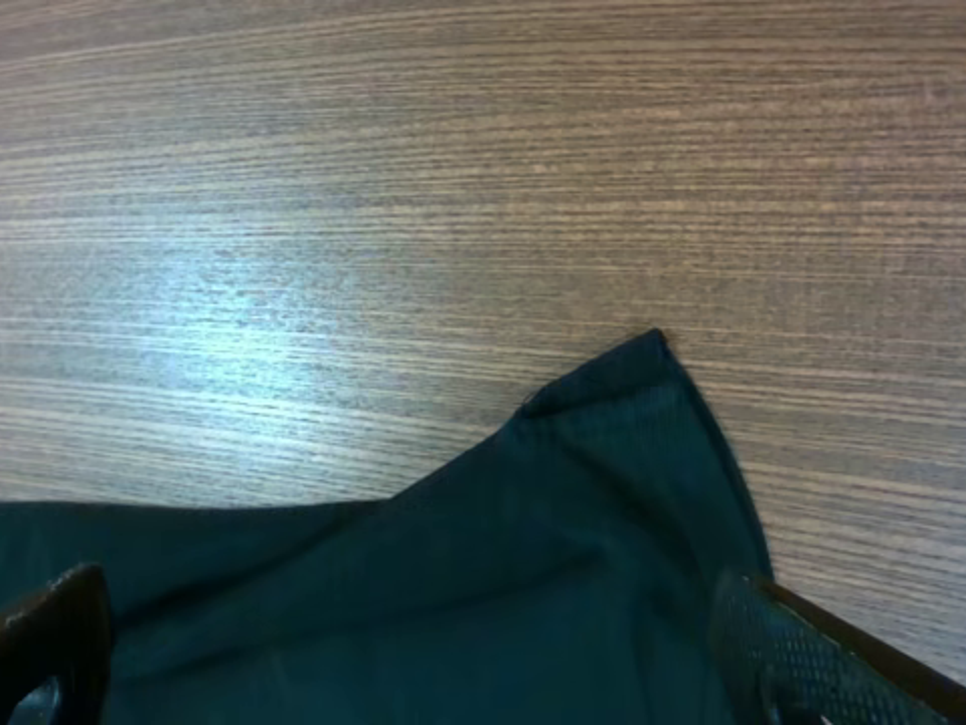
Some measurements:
Compute the distance along the gripper's forward axis from the finger tips to the fabric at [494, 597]. In inches, please. Digits only. 3.0
Sideways move to line up with the fabric, please. In inches, please. right: 0.8
